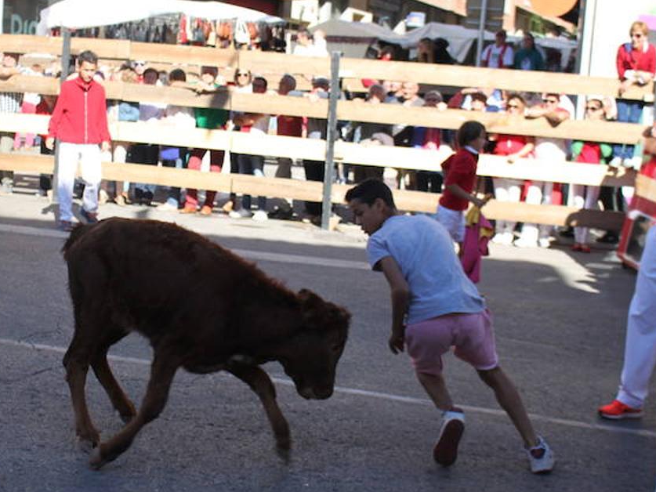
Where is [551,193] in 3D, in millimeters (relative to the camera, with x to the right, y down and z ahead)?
(2749, -650, 15431)

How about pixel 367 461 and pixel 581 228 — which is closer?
pixel 367 461

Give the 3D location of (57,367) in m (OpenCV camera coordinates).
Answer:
(-1.64, 0.74, 7.40)

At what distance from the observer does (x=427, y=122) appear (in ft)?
50.2

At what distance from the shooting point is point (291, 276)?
37.9 feet

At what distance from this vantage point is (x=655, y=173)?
1273 cm

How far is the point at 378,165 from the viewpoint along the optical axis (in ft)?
50.9

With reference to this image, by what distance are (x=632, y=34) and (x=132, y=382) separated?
11249 millimetres

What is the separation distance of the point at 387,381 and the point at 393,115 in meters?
7.99

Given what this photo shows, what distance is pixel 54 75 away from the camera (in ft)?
55.9

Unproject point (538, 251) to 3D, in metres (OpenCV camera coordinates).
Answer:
(2.51, 0.07, 14.95)

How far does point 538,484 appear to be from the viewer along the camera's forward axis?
5933 mm

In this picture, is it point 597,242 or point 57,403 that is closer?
point 57,403

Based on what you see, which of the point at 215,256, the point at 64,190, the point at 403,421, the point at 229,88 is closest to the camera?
the point at 215,256

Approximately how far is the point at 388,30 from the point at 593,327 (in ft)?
83.7

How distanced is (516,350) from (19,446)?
443 cm

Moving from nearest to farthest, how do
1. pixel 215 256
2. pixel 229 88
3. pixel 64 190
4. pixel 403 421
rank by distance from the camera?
pixel 215 256 < pixel 403 421 < pixel 64 190 < pixel 229 88

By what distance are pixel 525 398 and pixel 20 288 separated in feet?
14.2

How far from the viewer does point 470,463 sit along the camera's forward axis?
20.3 feet

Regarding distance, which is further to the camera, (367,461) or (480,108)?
(480,108)

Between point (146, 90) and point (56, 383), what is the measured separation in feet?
32.4

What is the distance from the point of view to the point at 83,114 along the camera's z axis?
14130mm

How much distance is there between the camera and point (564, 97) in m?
16.0
